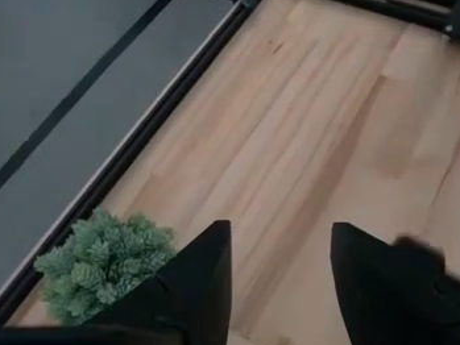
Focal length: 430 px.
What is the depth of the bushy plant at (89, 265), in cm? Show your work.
True size ≈ 13.3 cm
Opposite edges: (43, 298), (151, 222)
Size in the image = √((151 - 43)² + (298 - 222)²) = 132 px
Depth = focal length × true size / size in the image = 430 × 13.3 / 132 = 43.3 cm
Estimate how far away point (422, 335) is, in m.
0.061
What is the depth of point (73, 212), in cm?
58.1
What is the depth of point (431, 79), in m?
0.642
